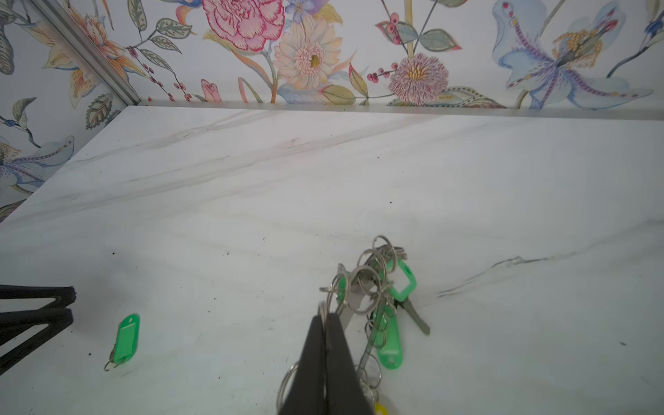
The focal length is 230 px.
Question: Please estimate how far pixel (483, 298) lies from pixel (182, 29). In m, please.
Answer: My estimate is 0.617 metres.

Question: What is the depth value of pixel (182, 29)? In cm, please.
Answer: 44.2 centimetres from the camera.

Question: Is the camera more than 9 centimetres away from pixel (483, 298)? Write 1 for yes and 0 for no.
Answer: 1

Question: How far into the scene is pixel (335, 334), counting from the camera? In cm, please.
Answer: Pixel (335, 334) sits about 7.9 centimetres away.

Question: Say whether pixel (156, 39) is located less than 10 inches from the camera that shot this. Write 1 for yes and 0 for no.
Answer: 0

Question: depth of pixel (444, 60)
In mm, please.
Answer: I'd say 351 millimetres.

